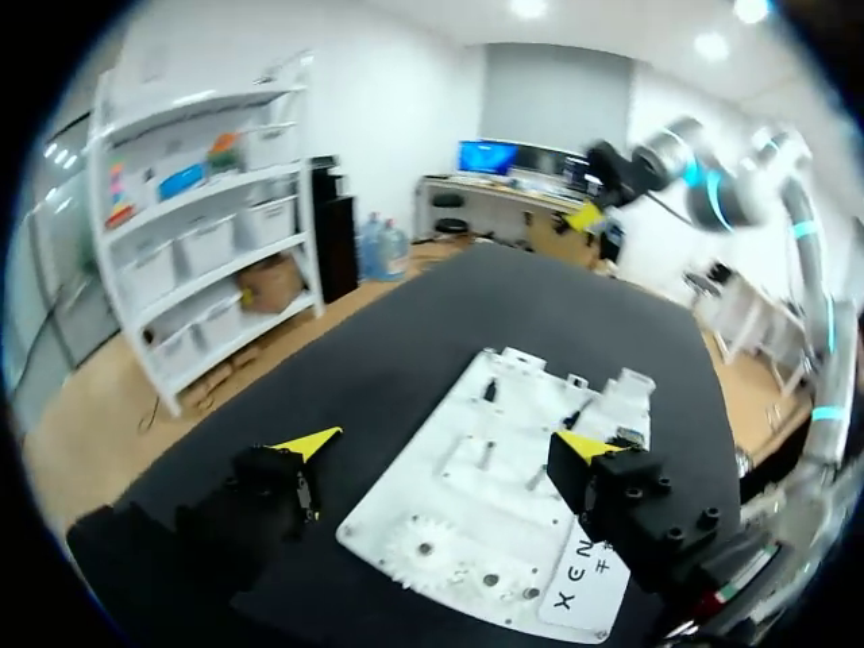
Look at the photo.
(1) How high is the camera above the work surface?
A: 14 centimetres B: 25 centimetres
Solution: B
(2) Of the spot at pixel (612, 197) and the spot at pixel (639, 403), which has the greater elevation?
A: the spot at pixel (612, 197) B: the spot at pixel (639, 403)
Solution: A
